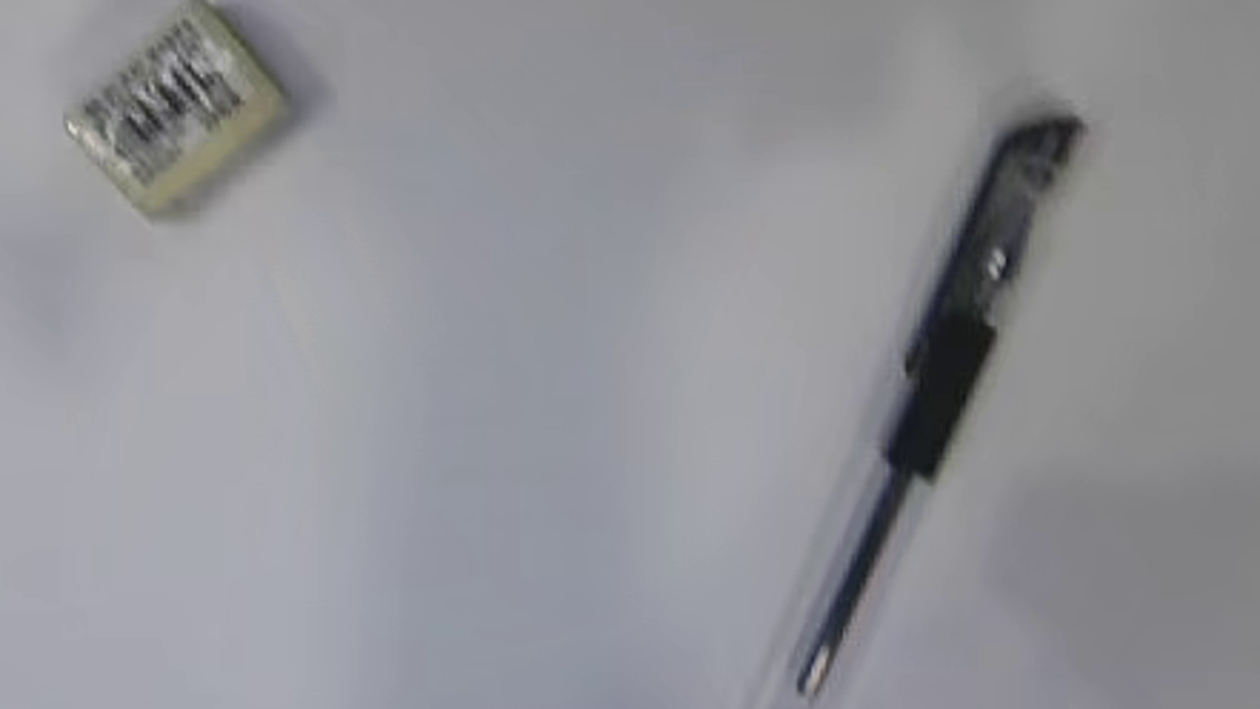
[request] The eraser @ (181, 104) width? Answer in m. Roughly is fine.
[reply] 0.03 meters or so.
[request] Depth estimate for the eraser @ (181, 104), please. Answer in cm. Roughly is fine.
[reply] The camera is 24 centimeters from the eraser @ (181, 104).
